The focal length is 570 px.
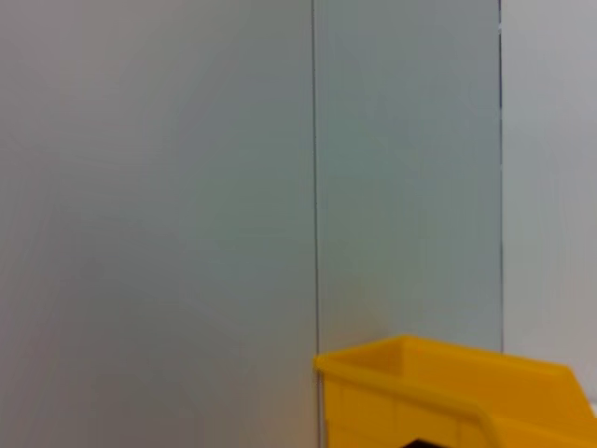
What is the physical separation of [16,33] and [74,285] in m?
0.163

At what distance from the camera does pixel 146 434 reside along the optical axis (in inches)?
16.57

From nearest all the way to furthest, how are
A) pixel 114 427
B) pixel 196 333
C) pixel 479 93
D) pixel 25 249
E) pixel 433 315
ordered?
1. pixel 25 249
2. pixel 114 427
3. pixel 196 333
4. pixel 433 315
5. pixel 479 93

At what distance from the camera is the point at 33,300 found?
14.37 inches

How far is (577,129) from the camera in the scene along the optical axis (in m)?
0.752

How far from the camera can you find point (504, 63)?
81.0cm

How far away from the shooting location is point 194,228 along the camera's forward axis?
44.8cm

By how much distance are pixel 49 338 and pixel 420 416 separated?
286mm

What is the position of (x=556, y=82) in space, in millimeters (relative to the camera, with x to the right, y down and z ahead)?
(352, -193, 766)

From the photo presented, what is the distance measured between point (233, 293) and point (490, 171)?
0.476m

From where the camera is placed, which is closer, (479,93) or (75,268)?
(75,268)

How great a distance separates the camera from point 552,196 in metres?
0.778

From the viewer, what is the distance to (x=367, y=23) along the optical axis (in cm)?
60.8

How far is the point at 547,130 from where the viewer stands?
2.550 feet

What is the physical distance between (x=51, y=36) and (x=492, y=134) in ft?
2.019

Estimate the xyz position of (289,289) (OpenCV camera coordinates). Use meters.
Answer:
(-0.002, 0.058, 0.522)

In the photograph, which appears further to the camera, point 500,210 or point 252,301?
point 500,210

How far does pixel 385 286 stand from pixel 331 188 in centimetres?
13.7

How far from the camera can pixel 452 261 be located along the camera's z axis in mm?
729

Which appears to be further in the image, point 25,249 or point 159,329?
point 159,329

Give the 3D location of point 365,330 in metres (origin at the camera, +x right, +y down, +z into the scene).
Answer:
(0.077, 0.110, 0.601)

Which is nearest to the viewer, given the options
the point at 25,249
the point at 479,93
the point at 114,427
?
the point at 25,249

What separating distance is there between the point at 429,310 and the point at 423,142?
20.3cm
